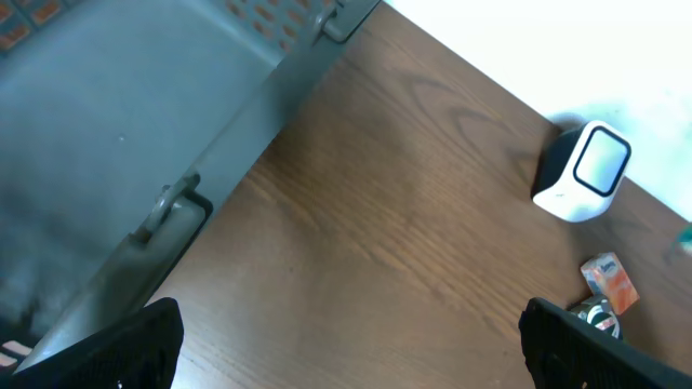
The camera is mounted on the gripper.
In this photo, does the scanner @ [584, 174] lie less than 10 inches from the point the shot was taken from?
no

From where the camera sits, does point [90, 95] lie nearer than point [376, 104]?
yes

please estimate depth for point [257, 236]
(Unit: inches) Answer in a sentence.
The depth of point [257, 236] is 15.1 inches.

Point [665, 220] — depth? (Unit: inches) Answer in a sentence.
The z-distance from the camera to point [665, 220] is 23.7 inches.

Looking at this photo, what's the depth of point [30, 197]? (Unit: inches) Answer in a sentence.
The z-distance from the camera to point [30, 197] is 13.0 inches.

Length of the straight line joining point [665, 220] and point [257, 236]? (Unit: inches) Answer in a sentence.
A straight line from point [665, 220] to point [257, 236] would be 26.9 inches long.

